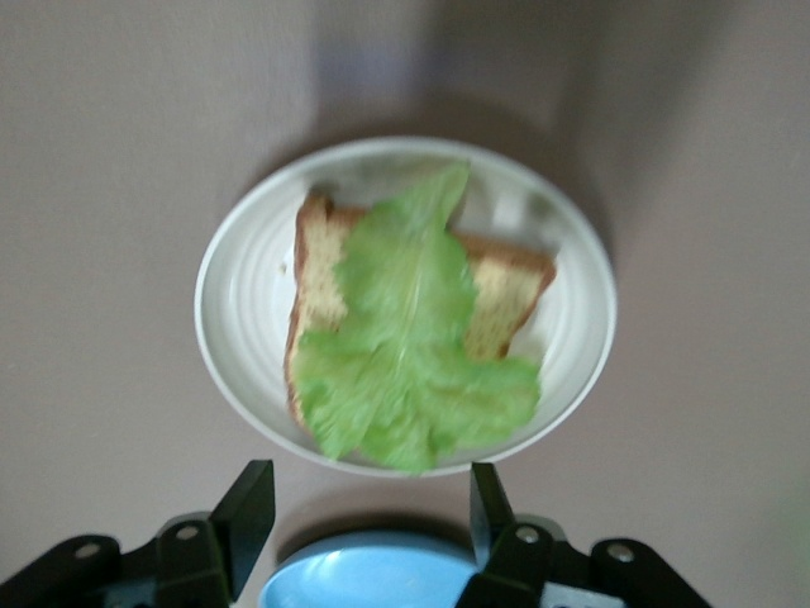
Ignoring sideways offset, the bread slice at (510, 272) is ahead of the fingertips along the gripper's axis by 2.4 inches.
Ignoring sideways offset, the lettuce leaf at (389, 385) is ahead of the fingertips along the gripper's axis by 2.7 inches.
Viewed through the wrist-mounted camera, the bread slice at (510, 272) is displaced vertically from the gripper's boresight by 2.7 inches up.
